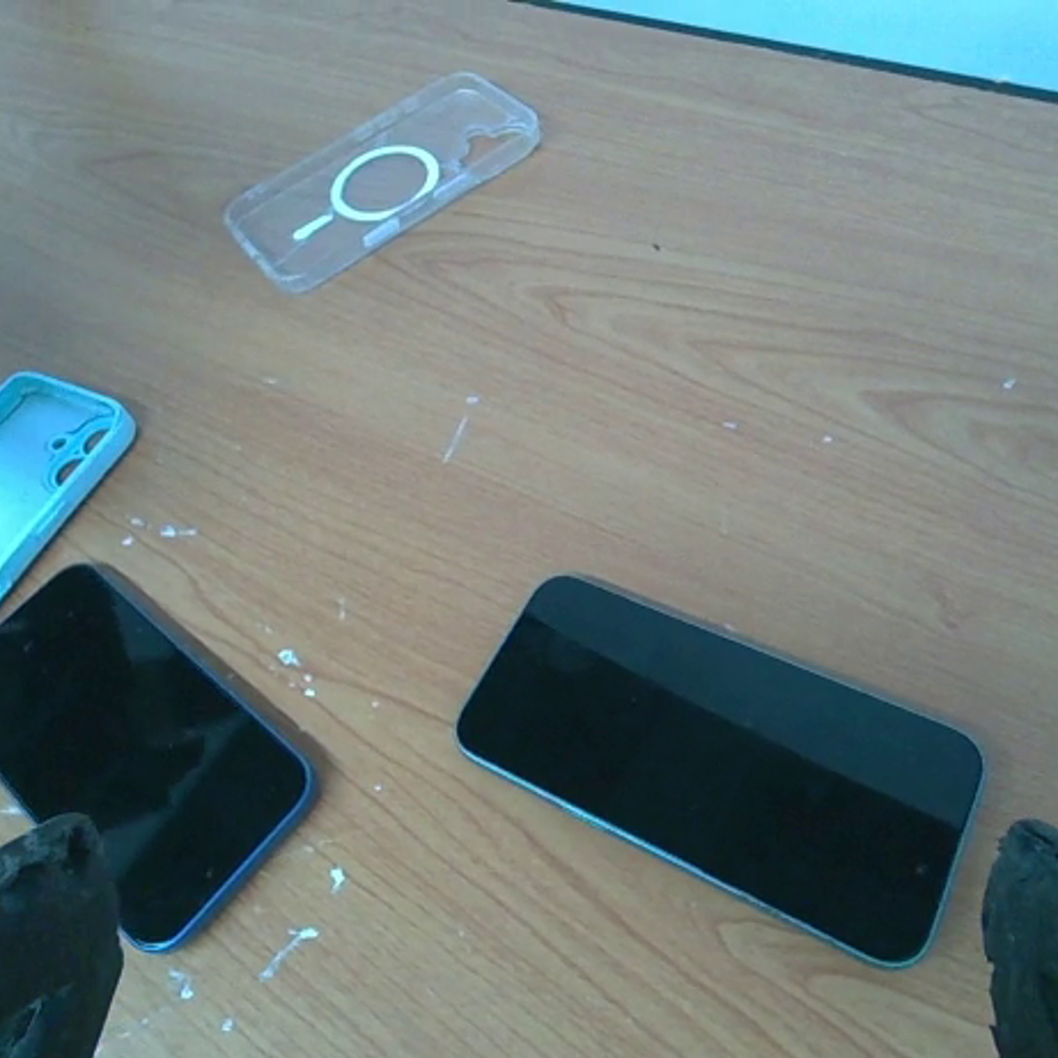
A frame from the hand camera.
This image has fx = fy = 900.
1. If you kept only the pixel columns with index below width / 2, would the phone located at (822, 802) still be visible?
No.
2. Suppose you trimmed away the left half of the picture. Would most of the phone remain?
Yes.
